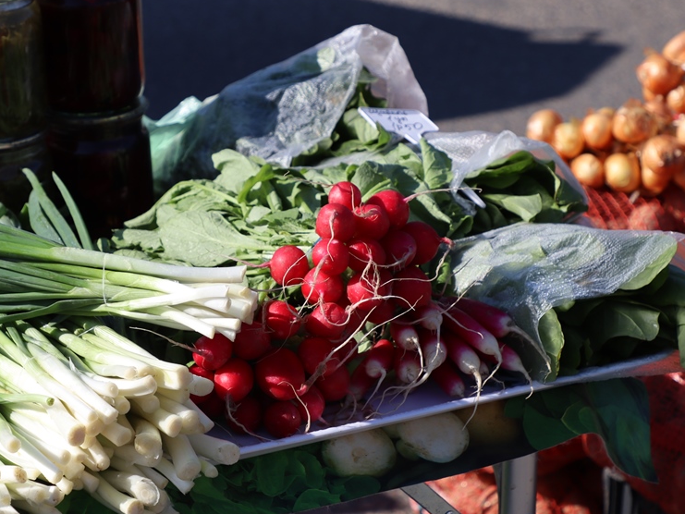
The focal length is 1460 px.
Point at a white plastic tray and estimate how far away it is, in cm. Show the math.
Location: (440, 405)
Edge pixels: (216, 435), (674, 360)
Apparent size = √((674 − 216)² + (435 − 360)²) = 464 px
True size ≈ 34.3 cm
Distance from the camera = focal length × true size / apparent size = 1460 × 34.3 / 464 = 107.9 cm
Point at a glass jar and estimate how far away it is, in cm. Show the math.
Location: (103, 166)
Edge pixels: (87, 116), (123, 225)
Apparent size = √((123 − 87)² + (225 − 116)²) = 115 px
True size ≈ 10.0 cm
Distance from the camera = focal length × true size / apparent size = 1460 × 10.0 / 115 = 127.0 cm
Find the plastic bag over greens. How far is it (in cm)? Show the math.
Location: (282, 104)
Edge pixels: (153, 157), (405, 55)
Apparent size = √((405 − 153)² + (157 − 55)²) = 272 px
True size ≈ 25.4 cm
Distance from the camera = focal length × true size / apparent size = 1460 × 25.4 / 272 = 136.3 cm
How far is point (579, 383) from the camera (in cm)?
110.2
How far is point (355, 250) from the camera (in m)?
1.055
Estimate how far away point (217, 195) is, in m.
1.218
